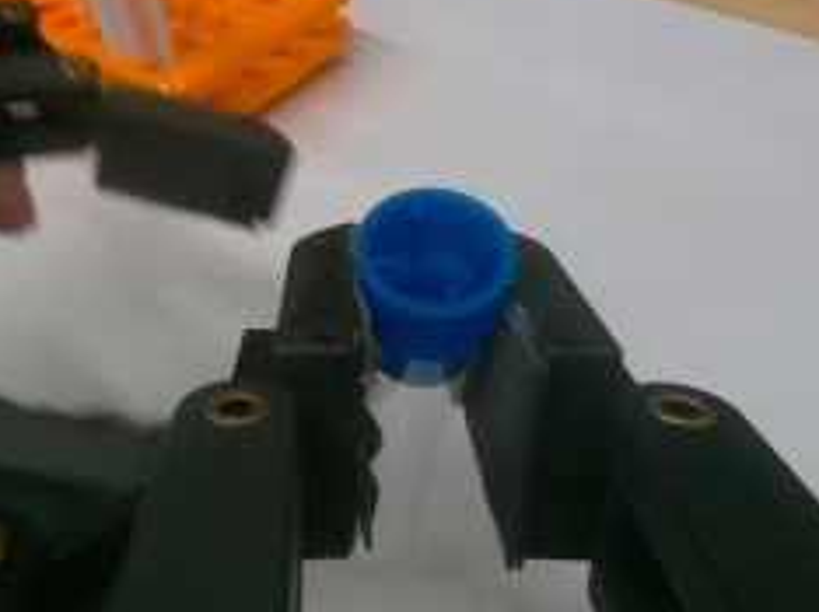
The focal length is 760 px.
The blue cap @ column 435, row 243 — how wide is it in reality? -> Around 1.7 cm.
